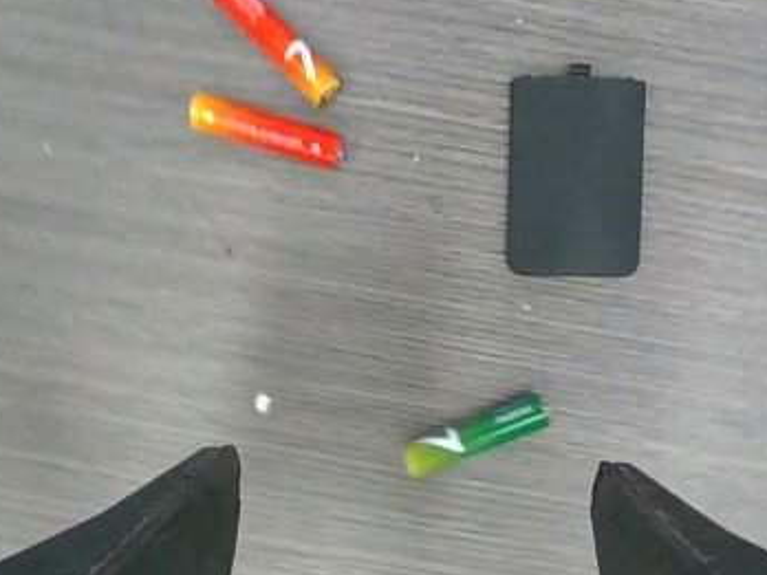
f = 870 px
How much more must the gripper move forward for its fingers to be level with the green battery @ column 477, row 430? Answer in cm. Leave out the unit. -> 6.2
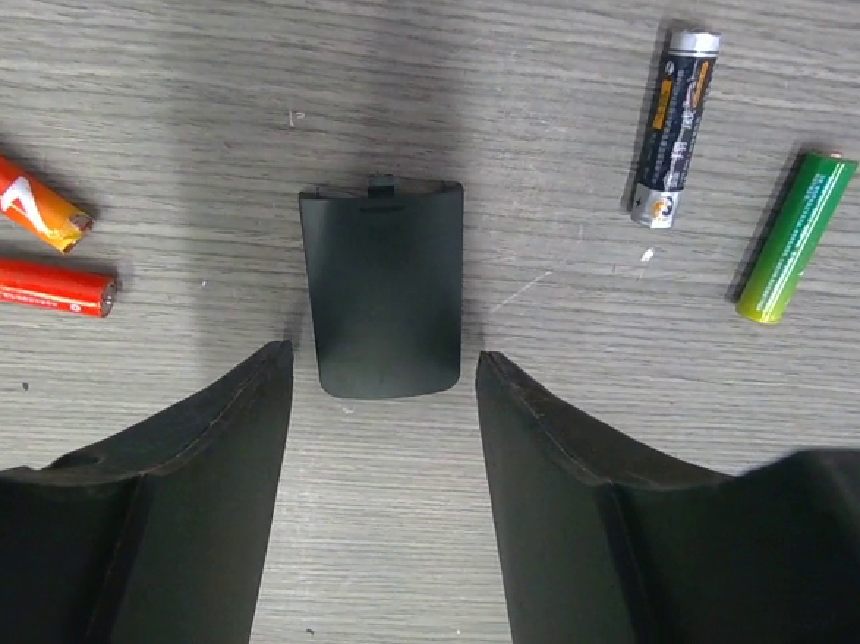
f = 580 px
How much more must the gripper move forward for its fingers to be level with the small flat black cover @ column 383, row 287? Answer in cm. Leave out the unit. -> 0.9
